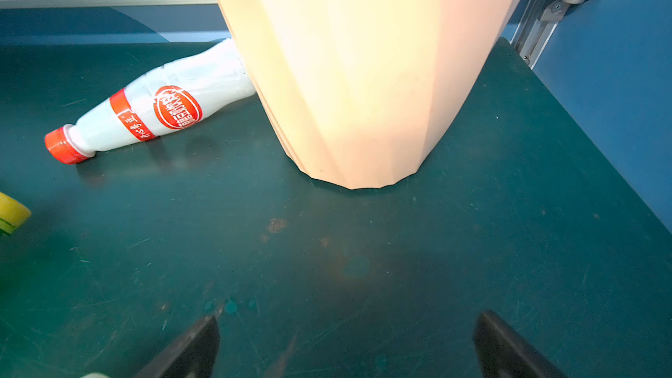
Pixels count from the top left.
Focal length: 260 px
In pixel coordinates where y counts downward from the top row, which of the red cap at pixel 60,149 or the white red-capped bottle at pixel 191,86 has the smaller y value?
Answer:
the white red-capped bottle
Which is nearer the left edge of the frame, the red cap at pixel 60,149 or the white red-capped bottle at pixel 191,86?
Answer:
the red cap
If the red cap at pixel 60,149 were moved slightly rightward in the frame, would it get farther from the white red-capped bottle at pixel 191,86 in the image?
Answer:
no
